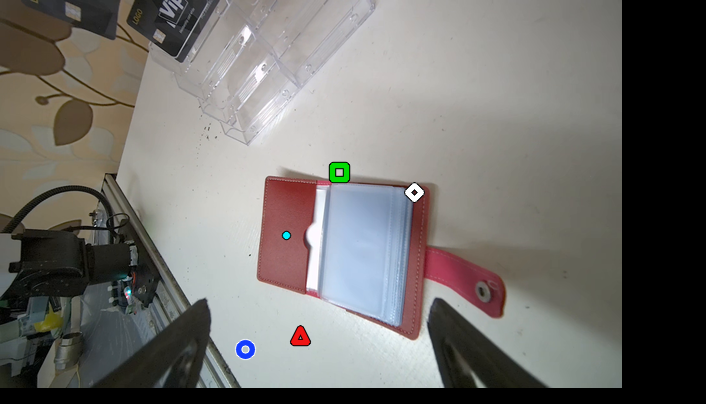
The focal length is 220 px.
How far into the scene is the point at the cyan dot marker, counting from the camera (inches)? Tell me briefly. Maybe 8.4in.
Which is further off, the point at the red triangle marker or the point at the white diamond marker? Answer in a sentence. The point at the red triangle marker is further away.
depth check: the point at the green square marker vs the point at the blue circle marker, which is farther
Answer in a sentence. The point at the blue circle marker sits farther back.
